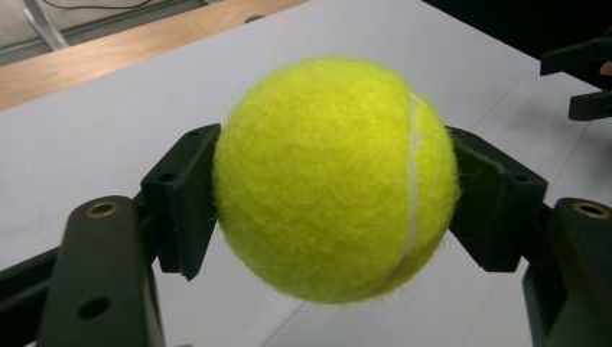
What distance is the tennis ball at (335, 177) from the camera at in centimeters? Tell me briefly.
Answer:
The depth is 5.8 cm.
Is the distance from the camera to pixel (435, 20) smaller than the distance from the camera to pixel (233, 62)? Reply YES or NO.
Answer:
NO.
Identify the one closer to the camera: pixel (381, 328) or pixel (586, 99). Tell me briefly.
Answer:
Looks like pixel (381, 328).
